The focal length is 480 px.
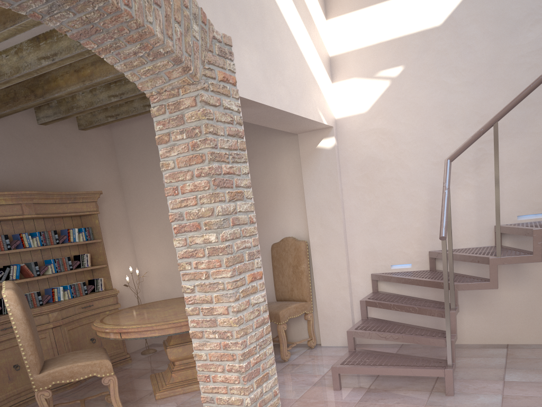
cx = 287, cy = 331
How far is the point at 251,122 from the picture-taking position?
13.1 feet

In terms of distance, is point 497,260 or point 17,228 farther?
point 17,228

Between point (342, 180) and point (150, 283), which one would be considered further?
point (150, 283)

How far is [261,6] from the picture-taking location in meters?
3.42

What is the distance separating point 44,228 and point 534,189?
4792mm

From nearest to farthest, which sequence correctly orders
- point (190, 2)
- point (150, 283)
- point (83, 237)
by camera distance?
point (190, 2) → point (83, 237) → point (150, 283)

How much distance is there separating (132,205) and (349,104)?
3.02m

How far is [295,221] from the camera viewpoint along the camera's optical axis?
5215 millimetres

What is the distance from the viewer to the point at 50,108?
193 inches

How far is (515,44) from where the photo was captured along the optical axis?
3971mm

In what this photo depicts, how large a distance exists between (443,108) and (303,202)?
160 cm

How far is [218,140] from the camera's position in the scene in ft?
9.53

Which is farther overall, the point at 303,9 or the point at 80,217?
the point at 80,217

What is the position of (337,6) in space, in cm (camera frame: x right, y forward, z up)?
(47, 448, 304)

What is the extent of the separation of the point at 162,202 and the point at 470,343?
393cm

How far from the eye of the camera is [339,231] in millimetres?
4940

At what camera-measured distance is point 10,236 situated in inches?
186

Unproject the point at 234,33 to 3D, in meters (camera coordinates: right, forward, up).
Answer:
(-0.34, 3.09, 1.92)

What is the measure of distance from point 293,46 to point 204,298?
2302mm

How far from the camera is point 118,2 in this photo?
219 cm

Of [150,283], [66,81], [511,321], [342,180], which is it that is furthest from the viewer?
[150,283]

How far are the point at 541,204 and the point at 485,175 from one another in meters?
0.54

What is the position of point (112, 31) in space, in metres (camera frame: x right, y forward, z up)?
(-0.87, 2.38, 1.49)
